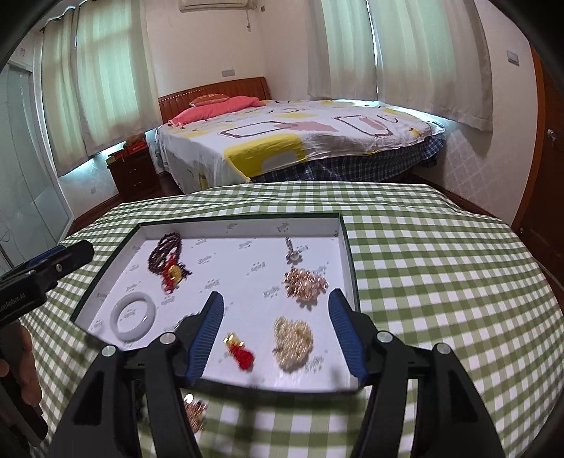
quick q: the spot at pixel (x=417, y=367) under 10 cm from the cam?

Yes.

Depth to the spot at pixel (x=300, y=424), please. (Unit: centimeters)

The depth is 12.1 cm.

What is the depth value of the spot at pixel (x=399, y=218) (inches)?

Approximately 11.6 in.

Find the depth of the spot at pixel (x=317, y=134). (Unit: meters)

It's about 0.565 m away.

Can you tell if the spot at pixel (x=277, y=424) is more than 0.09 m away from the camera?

Yes.

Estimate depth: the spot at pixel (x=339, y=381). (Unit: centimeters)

It's about 14.5 cm away.

